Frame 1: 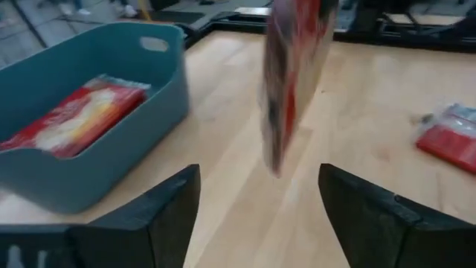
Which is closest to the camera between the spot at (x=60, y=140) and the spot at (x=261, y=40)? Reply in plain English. I'd say the spot at (x=60, y=140).
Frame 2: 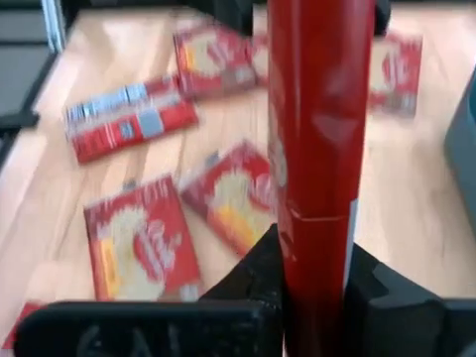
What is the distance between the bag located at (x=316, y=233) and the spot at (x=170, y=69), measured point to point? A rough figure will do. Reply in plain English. Roughly 48 cm.
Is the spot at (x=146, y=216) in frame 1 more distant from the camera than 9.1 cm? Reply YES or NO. NO
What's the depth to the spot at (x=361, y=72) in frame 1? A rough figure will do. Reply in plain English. 42 cm from the camera.
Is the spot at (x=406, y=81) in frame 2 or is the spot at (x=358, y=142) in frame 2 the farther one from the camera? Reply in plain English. It would be the spot at (x=406, y=81) in frame 2.
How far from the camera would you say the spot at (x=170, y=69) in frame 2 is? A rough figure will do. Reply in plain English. Its depth is about 49 cm.
